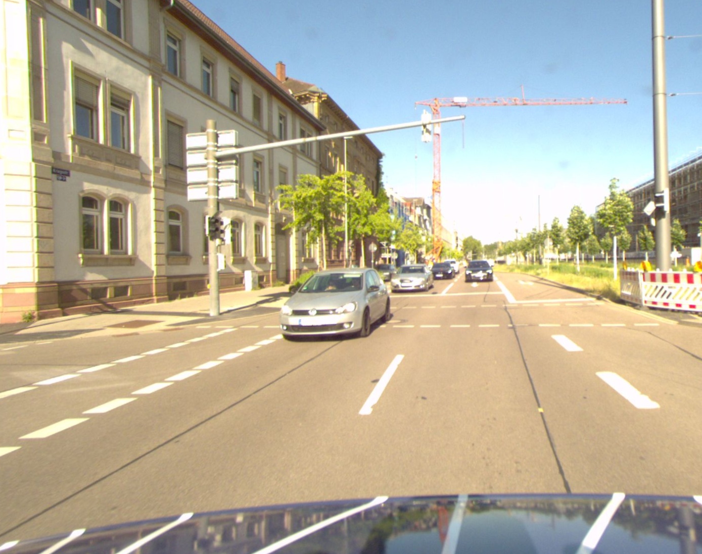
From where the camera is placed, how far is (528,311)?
13198 millimetres

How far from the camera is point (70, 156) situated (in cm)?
1642

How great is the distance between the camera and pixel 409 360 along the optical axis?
7921 millimetres

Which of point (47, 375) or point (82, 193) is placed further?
point (82, 193)

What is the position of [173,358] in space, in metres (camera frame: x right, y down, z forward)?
(-3.10, 1.52, 9.78)

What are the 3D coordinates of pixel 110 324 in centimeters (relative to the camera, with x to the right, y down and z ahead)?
(-644, 133, 1521)

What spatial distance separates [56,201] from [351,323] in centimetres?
1114

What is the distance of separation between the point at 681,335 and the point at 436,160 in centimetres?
6404

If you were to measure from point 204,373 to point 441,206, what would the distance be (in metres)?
64.3

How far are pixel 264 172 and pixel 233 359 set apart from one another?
69.7 feet

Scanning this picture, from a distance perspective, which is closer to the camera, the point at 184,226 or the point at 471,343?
the point at 471,343

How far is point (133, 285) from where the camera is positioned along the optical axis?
18.9 m

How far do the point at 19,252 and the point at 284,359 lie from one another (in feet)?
33.1

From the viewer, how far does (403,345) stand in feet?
30.5

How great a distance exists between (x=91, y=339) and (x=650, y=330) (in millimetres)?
13184

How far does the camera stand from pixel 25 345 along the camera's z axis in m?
12.7

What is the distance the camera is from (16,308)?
15239 mm

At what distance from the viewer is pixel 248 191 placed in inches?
1067

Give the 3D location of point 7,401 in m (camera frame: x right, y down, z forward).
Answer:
(-4.30, 1.62, 7.45)

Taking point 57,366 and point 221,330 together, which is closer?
point 57,366

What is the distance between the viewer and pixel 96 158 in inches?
682

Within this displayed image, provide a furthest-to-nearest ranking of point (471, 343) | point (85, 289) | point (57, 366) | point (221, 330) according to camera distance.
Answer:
point (85, 289) > point (221, 330) > point (57, 366) > point (471, 343)

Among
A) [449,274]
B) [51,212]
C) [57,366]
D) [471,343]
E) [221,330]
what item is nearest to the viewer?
[471,343]
